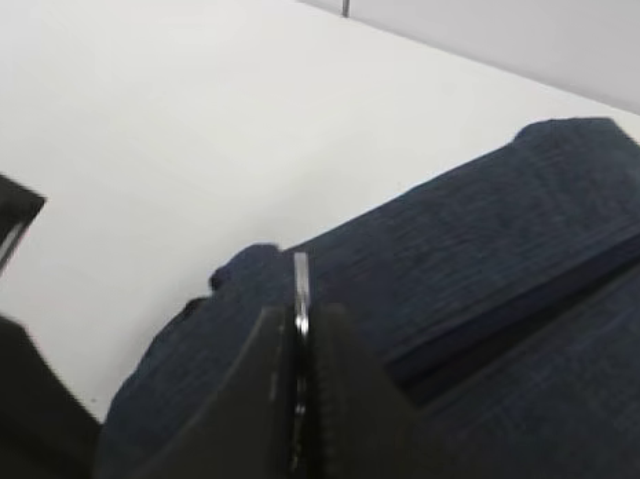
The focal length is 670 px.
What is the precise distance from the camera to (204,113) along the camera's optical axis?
59.5 centimetres

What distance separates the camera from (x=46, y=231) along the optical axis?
50.9 centimetres

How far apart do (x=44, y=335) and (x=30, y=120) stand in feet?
0.778

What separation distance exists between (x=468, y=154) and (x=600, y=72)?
0.457 feet

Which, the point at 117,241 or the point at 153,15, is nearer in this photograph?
the point at 117,241

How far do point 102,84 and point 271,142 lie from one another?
0.608 feet

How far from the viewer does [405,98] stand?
1.964ft

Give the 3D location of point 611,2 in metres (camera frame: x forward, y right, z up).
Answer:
(0.530, 0.228, 0.186)

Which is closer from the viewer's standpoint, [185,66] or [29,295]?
[29,295]

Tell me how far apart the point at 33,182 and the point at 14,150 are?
49mm

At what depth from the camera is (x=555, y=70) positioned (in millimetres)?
592

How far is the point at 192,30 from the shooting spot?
2.241 ft

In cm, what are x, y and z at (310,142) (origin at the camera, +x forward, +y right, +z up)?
(56.5, -0.8, 8.2)

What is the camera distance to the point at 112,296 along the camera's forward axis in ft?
1.538

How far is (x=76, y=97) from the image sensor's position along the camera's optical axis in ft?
2.021

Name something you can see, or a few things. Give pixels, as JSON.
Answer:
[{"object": "bag", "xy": [526, 280]}]

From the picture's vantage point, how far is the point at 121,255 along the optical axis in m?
0.492
